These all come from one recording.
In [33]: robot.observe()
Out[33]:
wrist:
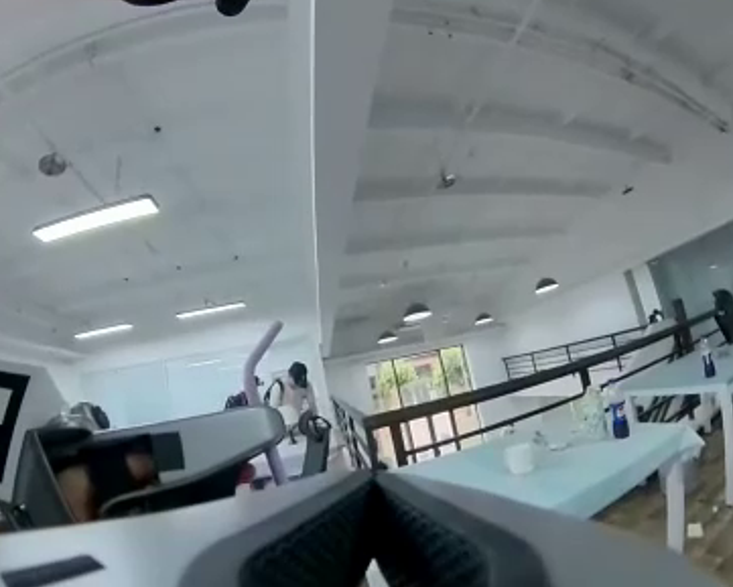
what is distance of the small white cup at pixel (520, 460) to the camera 0.89 m
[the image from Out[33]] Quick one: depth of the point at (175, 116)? 2.37 m
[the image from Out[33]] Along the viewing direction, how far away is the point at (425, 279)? 7.53 m
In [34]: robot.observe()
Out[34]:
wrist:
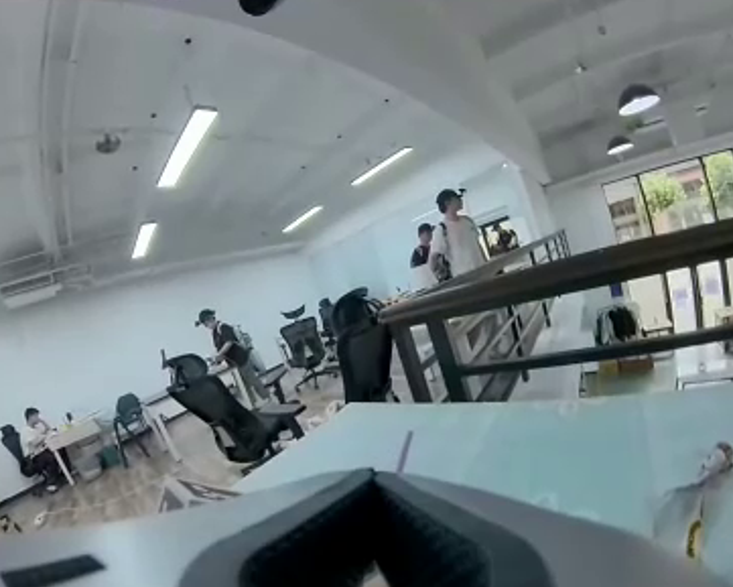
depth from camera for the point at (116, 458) 3.83 m
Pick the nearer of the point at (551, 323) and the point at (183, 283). the point at (551, 323)
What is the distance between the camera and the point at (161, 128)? 3.05 m
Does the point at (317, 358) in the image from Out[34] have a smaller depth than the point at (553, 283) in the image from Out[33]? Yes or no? yes
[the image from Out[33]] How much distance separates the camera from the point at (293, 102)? 2.62 m
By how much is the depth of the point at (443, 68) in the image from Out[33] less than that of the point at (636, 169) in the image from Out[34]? 2.31 m
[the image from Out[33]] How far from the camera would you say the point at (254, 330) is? 5.97 m
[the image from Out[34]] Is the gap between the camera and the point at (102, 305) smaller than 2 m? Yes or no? no
